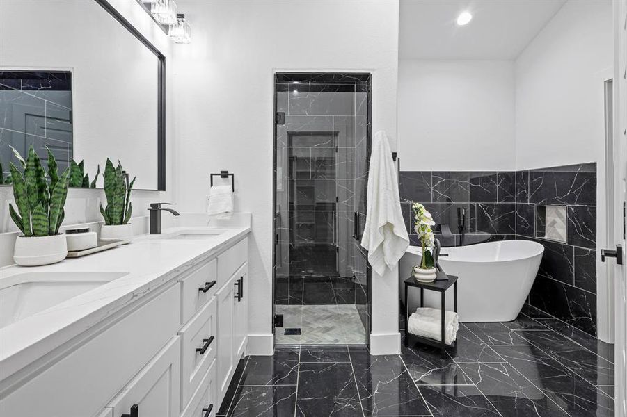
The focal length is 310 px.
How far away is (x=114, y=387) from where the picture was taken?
0.67 meters

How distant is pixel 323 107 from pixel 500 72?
2.11 meters

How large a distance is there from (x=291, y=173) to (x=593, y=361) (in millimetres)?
2872

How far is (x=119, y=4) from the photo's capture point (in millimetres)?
1699

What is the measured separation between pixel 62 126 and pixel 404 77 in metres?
3.33

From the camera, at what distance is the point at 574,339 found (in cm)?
249

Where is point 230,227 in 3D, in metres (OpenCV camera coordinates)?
(-0.60, 0.14, 2.27)

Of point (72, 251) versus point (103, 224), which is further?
point (103, 224)

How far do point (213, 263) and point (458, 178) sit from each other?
3.05 metres

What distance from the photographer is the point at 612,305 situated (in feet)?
7.90

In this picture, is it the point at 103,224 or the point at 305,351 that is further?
the point at 305,351

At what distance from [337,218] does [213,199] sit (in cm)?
159

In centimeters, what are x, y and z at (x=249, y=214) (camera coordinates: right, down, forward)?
(-47, 4, 229)

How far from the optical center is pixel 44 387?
488 millimetres

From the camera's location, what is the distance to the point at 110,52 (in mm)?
1647

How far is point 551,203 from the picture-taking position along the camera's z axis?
2984 mm

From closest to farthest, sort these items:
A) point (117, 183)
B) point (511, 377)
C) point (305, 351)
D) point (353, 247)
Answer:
point (117, 183) → point (511, 377) → point (305, 351) → point (353, 247)

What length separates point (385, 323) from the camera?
2.26m

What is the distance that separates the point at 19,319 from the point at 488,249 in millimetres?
3780

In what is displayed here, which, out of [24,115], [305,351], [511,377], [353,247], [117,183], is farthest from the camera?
[353,247]

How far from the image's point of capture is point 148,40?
1.99m

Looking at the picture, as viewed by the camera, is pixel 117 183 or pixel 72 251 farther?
pixel 117 183

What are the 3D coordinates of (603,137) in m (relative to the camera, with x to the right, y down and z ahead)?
(2.27, -0.55, 2.47)
